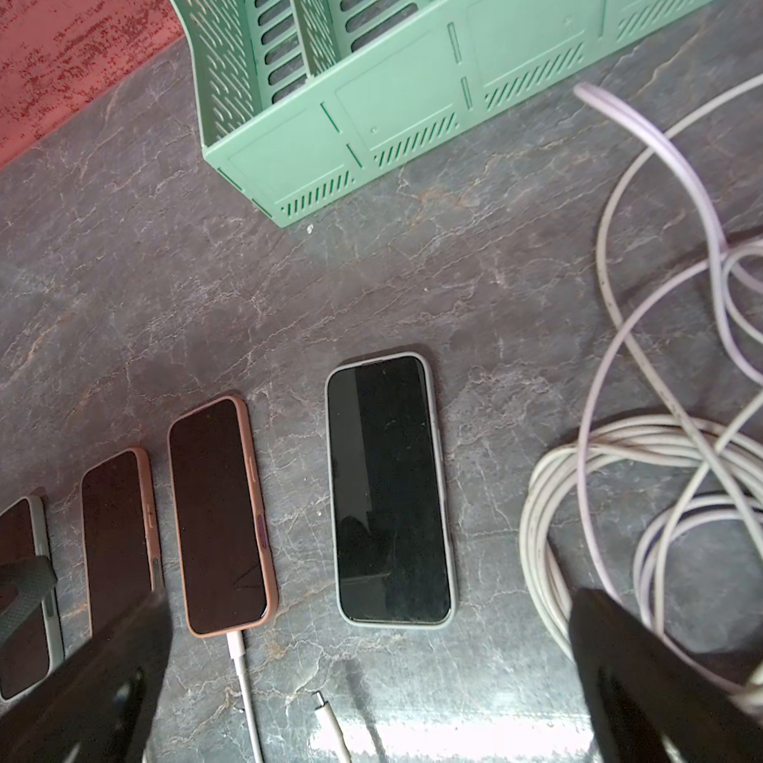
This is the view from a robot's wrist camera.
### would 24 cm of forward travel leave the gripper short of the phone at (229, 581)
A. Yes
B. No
B. No

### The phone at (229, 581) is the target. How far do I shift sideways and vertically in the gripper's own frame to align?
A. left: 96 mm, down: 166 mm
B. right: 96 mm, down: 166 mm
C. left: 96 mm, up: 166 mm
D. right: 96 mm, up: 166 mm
A. left: 96 mm, down: 166 mm

